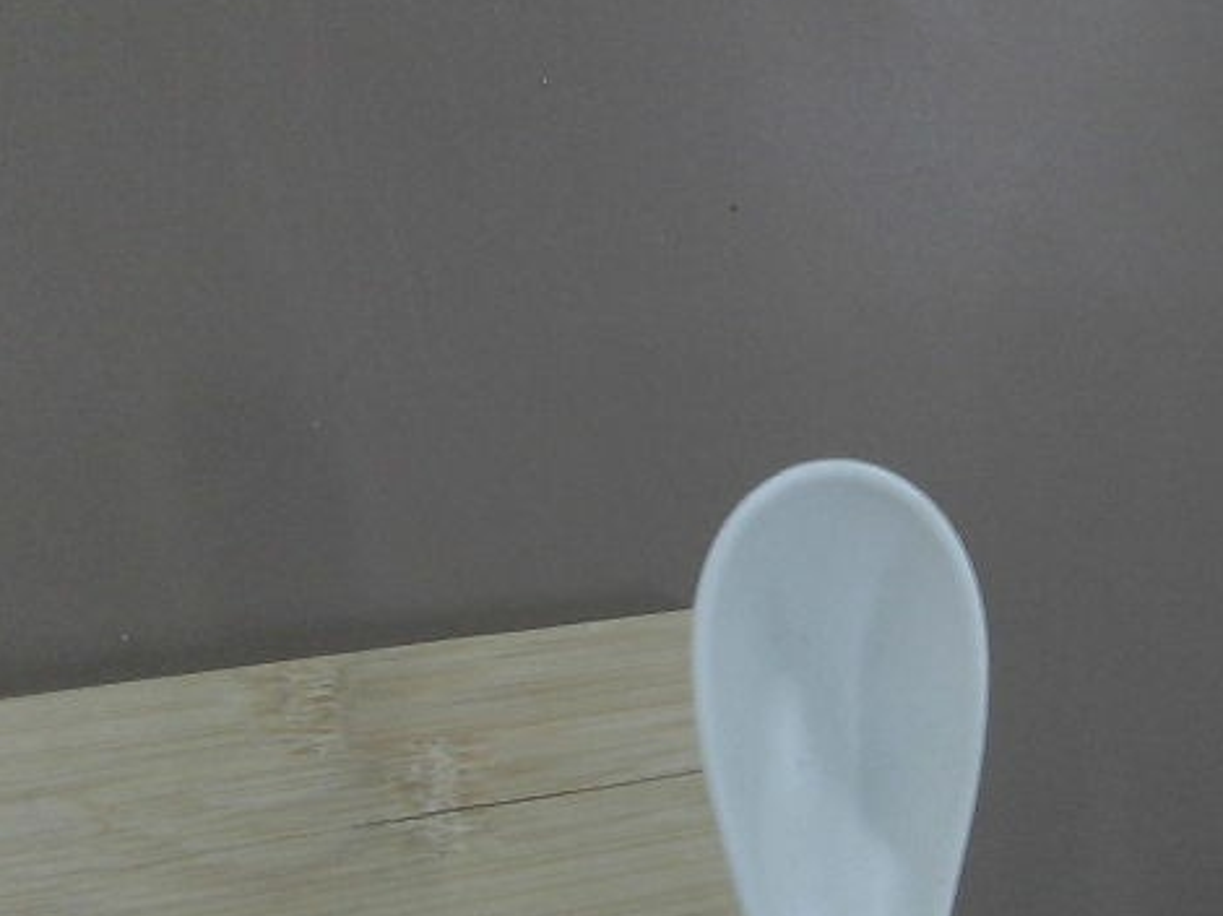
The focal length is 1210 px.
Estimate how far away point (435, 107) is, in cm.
28.1
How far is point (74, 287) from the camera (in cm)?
25.5
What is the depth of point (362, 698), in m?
0.24
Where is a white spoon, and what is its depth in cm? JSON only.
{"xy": [836, 594], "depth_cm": 19.0}
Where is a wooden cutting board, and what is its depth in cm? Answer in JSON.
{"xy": [386, 906], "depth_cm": 22.9}
